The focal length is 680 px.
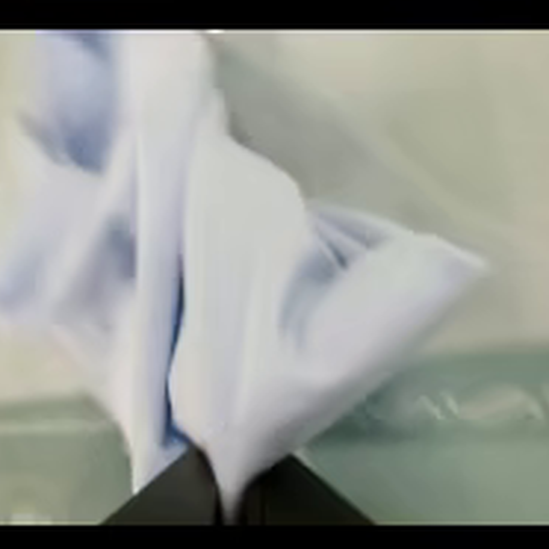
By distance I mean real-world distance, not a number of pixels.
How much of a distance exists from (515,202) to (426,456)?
93mm

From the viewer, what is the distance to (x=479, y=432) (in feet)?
0.756

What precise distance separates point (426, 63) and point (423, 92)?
0.034 ft

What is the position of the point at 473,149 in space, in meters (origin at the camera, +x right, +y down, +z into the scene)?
(0.064, -0.040, 0.227)

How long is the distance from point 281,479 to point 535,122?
13.6 cm

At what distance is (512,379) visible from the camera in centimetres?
22.3

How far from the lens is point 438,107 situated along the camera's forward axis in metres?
0.238

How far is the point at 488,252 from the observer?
0.226 meters

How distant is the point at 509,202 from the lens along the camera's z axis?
0.219 metres

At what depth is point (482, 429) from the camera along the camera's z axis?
0.230 m

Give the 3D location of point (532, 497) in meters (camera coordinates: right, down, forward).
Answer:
(0.082, 0.071, 0.217)

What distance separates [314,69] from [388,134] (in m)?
0.046

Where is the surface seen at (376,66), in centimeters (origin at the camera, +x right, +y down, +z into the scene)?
(3.7, -7.7, 25.8)

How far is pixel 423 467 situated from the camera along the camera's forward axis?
243 mm

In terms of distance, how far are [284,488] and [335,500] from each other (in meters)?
0.012

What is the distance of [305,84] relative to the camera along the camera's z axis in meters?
0.280

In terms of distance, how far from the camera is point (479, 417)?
0.231 meters

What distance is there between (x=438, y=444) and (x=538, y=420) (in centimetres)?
3.7
